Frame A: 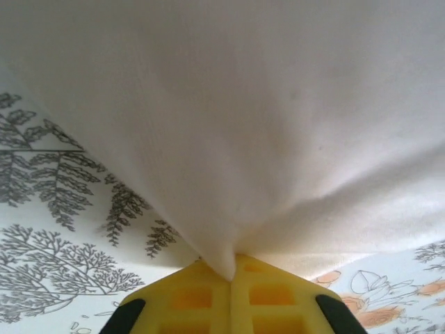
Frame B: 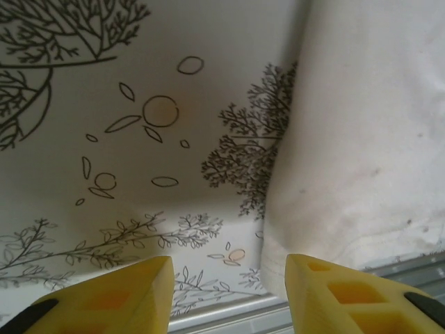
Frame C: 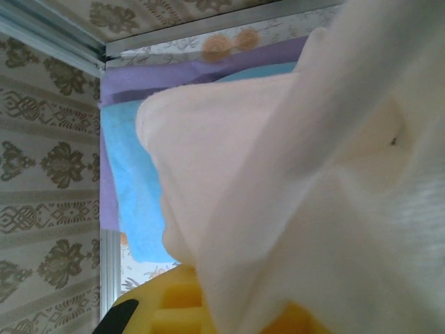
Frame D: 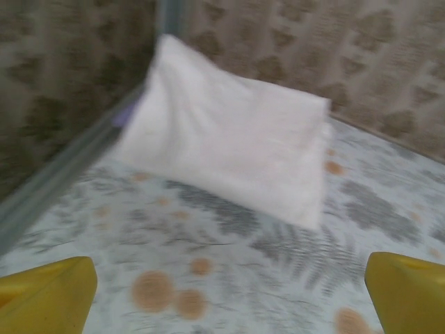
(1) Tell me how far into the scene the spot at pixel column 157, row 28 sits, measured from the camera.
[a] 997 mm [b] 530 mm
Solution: [b]
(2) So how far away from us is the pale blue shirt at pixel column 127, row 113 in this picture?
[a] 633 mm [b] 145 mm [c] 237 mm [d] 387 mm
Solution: [d]
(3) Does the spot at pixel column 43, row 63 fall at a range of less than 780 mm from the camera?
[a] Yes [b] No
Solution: [a]
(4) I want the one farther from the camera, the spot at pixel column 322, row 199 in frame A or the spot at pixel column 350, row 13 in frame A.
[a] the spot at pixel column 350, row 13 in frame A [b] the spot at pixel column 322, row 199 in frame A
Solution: [b]
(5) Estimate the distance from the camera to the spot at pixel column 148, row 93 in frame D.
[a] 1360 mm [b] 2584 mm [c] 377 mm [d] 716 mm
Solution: [c]
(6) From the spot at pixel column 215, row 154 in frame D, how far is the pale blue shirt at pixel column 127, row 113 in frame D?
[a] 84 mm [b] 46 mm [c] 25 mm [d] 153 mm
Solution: [d]
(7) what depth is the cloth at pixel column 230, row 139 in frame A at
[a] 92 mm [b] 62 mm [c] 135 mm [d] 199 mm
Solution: [b]
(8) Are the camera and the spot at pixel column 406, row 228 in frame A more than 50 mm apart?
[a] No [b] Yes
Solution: [b]
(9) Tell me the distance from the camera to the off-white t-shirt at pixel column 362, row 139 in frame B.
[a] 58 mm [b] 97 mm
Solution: [b]
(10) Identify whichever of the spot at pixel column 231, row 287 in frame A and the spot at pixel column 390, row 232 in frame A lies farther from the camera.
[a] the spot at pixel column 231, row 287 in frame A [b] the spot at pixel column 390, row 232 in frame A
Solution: [b]
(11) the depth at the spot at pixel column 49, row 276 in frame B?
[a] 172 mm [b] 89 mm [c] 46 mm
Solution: [b]
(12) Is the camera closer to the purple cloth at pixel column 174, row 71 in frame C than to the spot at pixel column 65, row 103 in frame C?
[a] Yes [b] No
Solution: [a]
